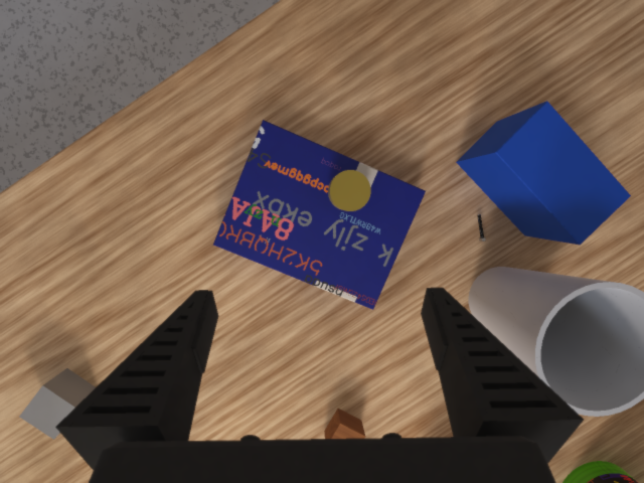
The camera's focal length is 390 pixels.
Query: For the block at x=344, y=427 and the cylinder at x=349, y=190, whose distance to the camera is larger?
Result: The block.
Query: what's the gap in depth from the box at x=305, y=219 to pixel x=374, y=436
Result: Around 4.4 cm deeper.
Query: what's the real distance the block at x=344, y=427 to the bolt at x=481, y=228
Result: Just about 18.1 cm.
